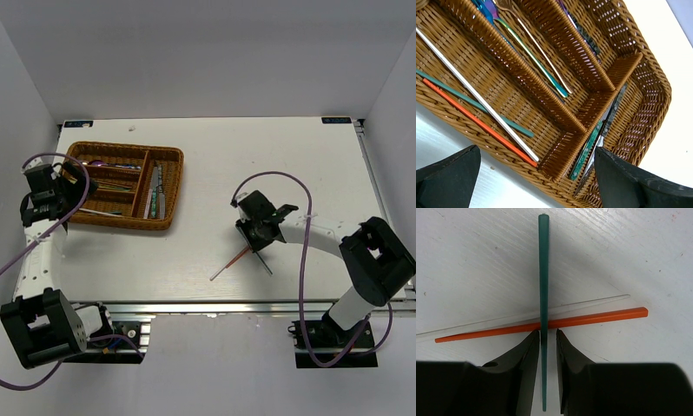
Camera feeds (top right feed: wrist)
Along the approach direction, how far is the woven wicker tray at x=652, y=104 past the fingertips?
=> 208 mm
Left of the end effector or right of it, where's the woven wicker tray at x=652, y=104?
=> right
